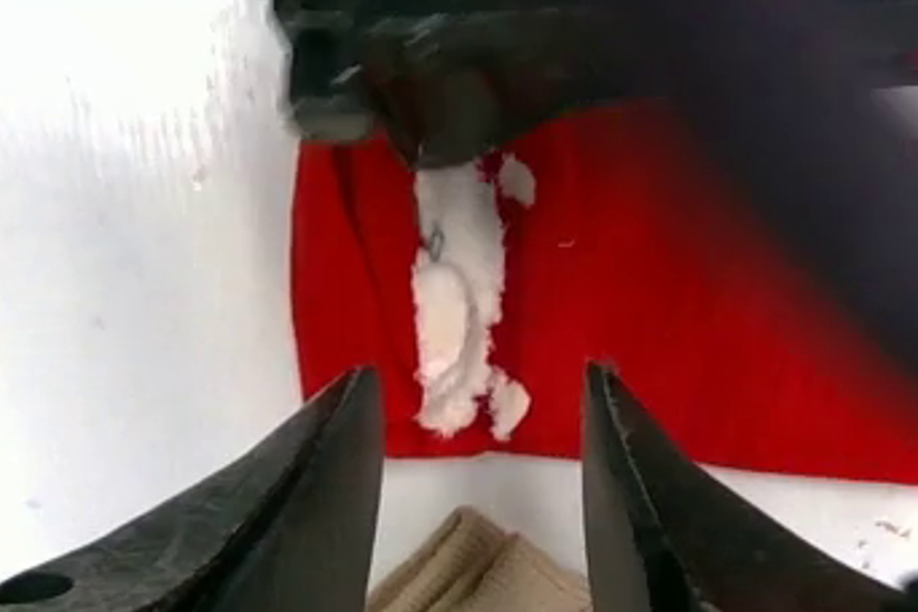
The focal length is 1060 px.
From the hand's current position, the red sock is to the right.
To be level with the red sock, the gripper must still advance 6 centimeters.
